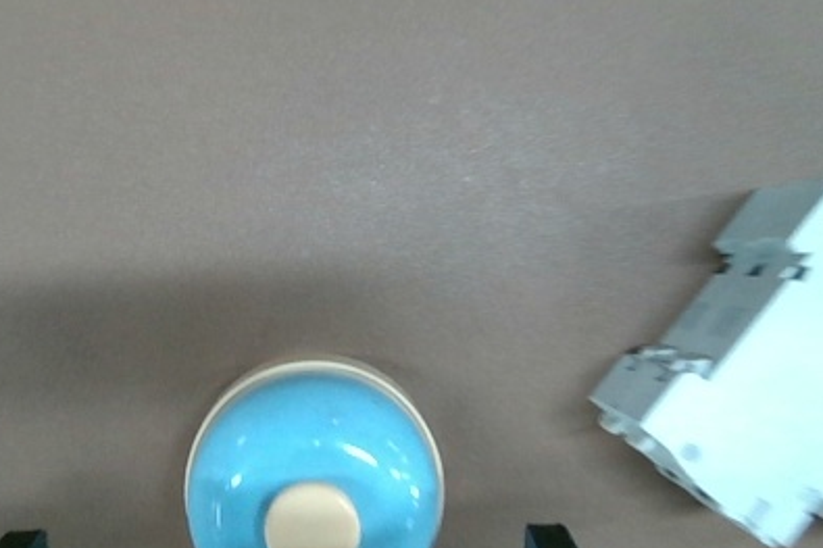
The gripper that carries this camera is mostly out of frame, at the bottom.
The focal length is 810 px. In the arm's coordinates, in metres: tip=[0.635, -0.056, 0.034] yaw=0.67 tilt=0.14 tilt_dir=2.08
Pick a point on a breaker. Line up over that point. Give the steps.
Breaker: at (813, 367)
Spot straight below the gripper: (287, 539)
Offset right in the picture ≈ 0.116 m
Offset up in the picture ≈ 0.032 m
Picture right, in the arm's axes = (cos(yaw), sin(yaw)) = (cos(0.67), sin(0.67)) = (0.784, 0.621)
Picture up, in the arm's axes = (-sin(yaw), cos(yaw)) = (-0.621, 0.784)
Move = offset right × picture right + offset up × picture up = 0.116 × (0.784, 0.621) + 0.032 × (-0.621, 0.784) = (0.071, 0.097) m
New position = tip + move = (0.635, -0.056) + (0.071, 0.097) = (0.706, 0.041) m
Distance to move = √(0.071² + 0.097²) = 0.120 m
Lined up already (within 0.02 m)? 0.120 ≥ 0.02, so no
